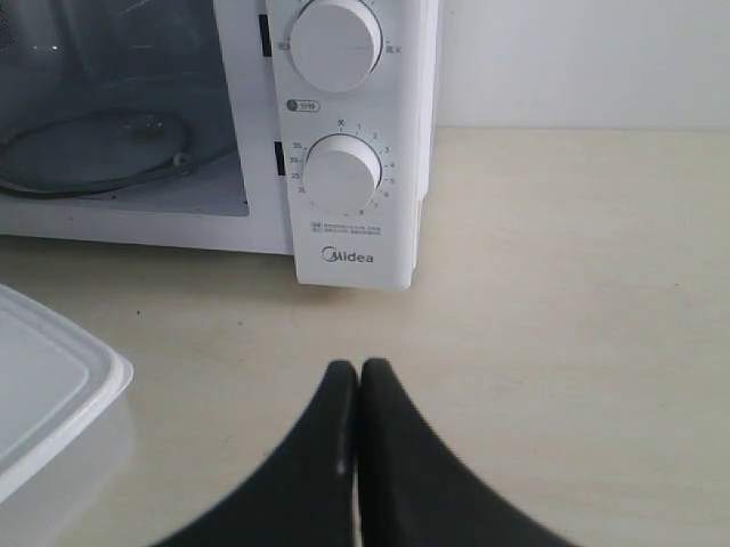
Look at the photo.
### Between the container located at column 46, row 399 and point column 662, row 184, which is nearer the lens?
the container located at column 46, row 399

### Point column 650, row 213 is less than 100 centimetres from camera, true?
yes

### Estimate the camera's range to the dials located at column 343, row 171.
31.9 centimetres

